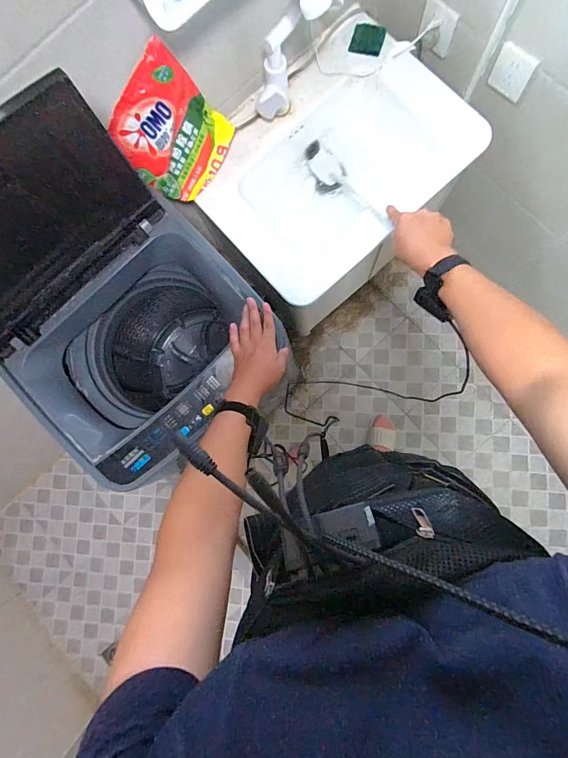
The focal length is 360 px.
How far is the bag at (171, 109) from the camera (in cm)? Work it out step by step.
Edges: (127, 82), (211, 182)
Physical size ≈ 27.1 cm
Size in pixels = √((211 − 127)² + (182 − 82)²) = 131 px
Distance = focal length × physical size / size in pixels = 360 × 27.1 / 131 = 74.5 cm
